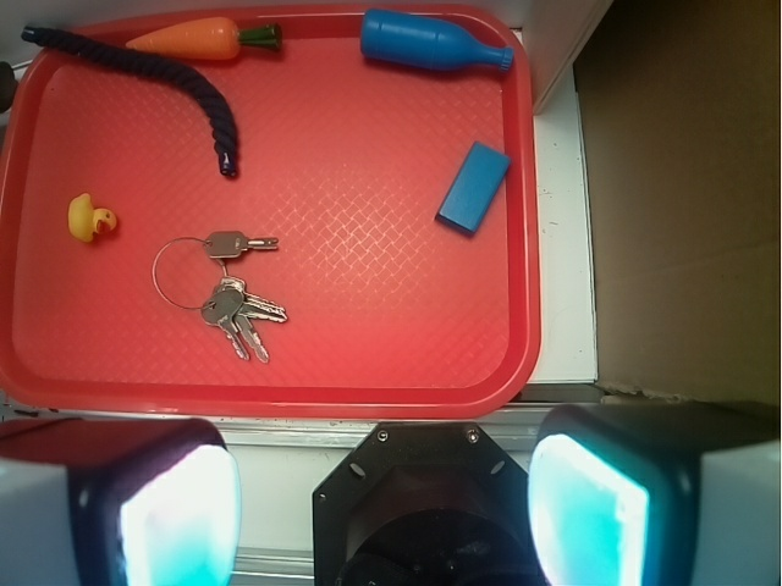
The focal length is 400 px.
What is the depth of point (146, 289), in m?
0.293
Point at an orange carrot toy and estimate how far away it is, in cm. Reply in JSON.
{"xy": [202, 38], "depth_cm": 29.1}
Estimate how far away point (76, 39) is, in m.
0.293
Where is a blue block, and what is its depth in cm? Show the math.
Pixel: (473, 188)
Endpoints: (454, 228), (494, 149)
Size in the image = sqrt((494 - 454)^2 + (228 - 149)^2) = 89 px
Physical size ≈ 6.5 cm
Distance = focal length * physical size / size in the image = 400 * 6.5 / 89 = 29.2 cm
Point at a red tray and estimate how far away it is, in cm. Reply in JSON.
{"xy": [368, 379], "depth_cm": 28.3}
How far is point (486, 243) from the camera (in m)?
0.291
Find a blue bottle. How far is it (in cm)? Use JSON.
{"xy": [428, 40], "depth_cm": 28.3}
